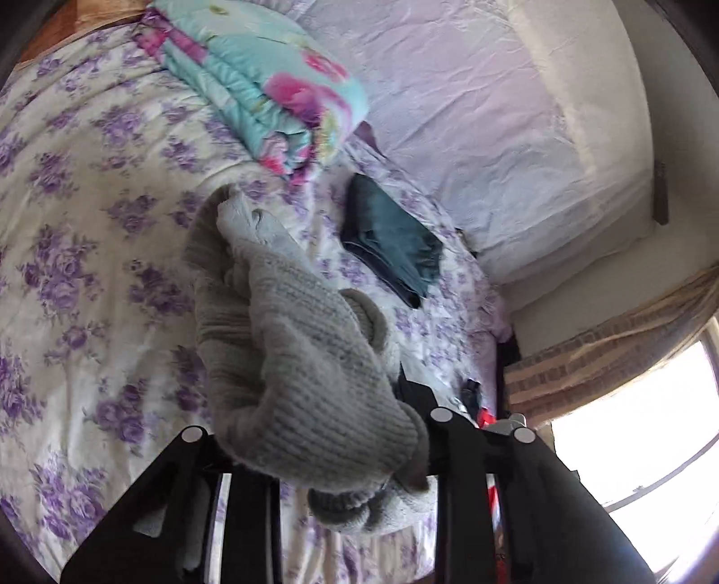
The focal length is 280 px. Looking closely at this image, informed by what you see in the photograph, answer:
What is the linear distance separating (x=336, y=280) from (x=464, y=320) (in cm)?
68.0

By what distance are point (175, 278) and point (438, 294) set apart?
72.5 centimetres

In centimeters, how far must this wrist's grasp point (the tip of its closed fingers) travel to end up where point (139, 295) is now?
17.8

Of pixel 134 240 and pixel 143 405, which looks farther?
pixel 134 240

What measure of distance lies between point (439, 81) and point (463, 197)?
14.38 inches

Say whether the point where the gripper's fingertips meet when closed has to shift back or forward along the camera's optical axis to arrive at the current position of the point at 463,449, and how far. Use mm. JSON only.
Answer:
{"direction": "back", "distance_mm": 68}

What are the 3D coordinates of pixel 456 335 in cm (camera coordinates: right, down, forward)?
(32.2, 13.1, 84.8)

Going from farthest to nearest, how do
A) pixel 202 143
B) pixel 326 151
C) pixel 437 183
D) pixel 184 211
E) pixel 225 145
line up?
pixel 437 183
pixel 326 151
pixel 225 145
pixel 202 143
pixel 184 211

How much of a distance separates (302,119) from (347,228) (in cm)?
22.0

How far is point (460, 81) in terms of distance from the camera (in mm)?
539

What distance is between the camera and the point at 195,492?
0.157ft

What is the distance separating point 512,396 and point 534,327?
0.372 meters

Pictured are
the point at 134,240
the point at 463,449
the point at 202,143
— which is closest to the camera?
the point at 463,449

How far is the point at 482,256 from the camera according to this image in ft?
3.033

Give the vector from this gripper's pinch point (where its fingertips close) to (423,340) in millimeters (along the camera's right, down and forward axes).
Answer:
(154, 70, 489)

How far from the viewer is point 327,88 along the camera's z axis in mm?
382

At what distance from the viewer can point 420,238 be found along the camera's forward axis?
62.2 cm

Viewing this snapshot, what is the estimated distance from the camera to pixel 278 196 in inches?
13.69

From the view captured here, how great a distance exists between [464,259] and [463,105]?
50.6 cm

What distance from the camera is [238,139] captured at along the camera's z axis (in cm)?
32.3

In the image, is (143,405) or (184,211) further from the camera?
(184,211)

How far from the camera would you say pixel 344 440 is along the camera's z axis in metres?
0.062

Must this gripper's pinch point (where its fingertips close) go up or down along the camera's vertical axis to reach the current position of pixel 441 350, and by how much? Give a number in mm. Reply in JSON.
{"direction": "down", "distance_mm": 109}

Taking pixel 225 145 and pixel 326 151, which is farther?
pixel 326 151

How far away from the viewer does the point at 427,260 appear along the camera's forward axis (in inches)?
24.17

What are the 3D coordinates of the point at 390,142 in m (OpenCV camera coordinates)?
(0.097, -0.442, 0.713)

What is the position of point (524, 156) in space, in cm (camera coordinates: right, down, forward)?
(51.0, -42.3, 65.1)
